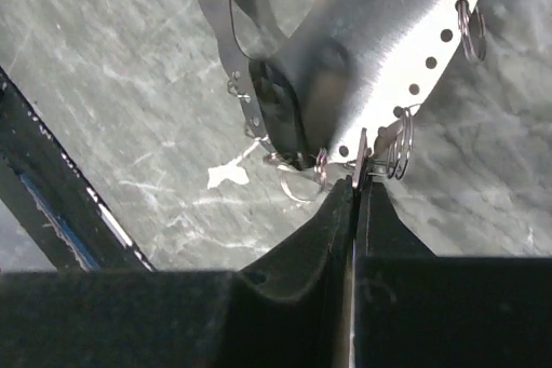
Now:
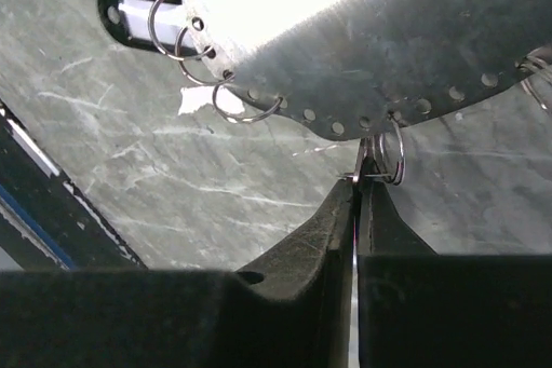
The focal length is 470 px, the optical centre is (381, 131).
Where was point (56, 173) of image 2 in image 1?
[130, 243]
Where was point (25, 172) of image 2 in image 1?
[109, 245]
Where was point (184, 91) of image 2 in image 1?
[210, 170]
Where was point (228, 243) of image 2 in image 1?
hidden
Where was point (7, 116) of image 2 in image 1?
[98, 201]
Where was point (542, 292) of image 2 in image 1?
on the gripper
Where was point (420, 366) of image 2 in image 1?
on the gripper
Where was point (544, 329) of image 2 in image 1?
on the gripper
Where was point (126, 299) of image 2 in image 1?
on the gripper
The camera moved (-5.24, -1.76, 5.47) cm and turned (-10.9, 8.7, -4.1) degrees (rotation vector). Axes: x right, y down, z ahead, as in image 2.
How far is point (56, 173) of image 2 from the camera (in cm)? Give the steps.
In image 1: (130, 243)
Lens distortion: small
With the camera's turn undone = (130, 243) rotated by (10.9, -8.7, 4.1) degrees = (32, 136)
Disparity in y = 136 - 173 = -37 px
Pixels from centre = 136 - 131 = 5 px
Depth = (focal length · move down - pixels from centre · move ahead) / disparity = (470 · (-1.76) - 5 · 5.47) / (-37) = (-827.2 - 27.35) / (-37) = -854.55 / (-37) = 23.1 cm
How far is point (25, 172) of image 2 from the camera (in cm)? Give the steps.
In image 1: (109, 245)
Lens distortion: small
With the camera's turn undone = (109, 245) rotated by (10.9, -8.7, 4.1) degrees = (7, 137)
Disparity in y = 137 - 172 = -35 px
Pixels from centre = 137 - 131 = 6 px
Depth = (focal length · move down - pixels from centre · move ahead) / disparity = (470 · (-1.76) - 6 · 5.47) / (-35) = (-827.2 - 32.82) / (-35) = -860.02 / (-35) = 24.6 cm
